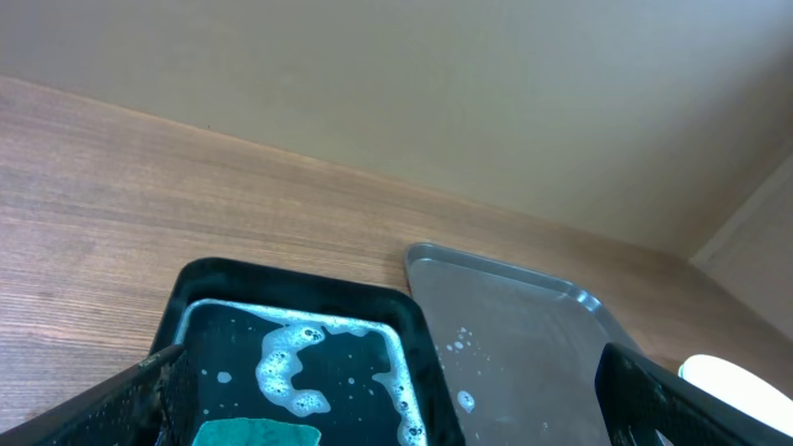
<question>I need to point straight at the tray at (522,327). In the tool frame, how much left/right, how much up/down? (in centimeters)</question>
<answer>Aligning the claw with the tray at (522,327) in the end effector's frame takes 13.8 cm to the right and 22.8 cm down.</answer>
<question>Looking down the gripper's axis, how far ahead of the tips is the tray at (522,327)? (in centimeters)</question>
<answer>Close to 28.0 cm.</answer>
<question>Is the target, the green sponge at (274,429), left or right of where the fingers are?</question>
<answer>Going by the photo, left.</answer>
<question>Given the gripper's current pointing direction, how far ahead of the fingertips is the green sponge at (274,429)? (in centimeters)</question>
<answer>7.5 cm in the pointing direction.</answer>
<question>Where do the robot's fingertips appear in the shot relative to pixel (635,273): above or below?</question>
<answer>In the shot, the robot's fingertips are below pixel (635,273).</answer>
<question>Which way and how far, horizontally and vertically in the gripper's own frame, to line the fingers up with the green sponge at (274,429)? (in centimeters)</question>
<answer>It's 6.7 cm to the left and 12.4 cm down.</answer>
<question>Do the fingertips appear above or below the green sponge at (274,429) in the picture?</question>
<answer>The fingertips appear above the green sponge at (274,429) in the picture.</answer>
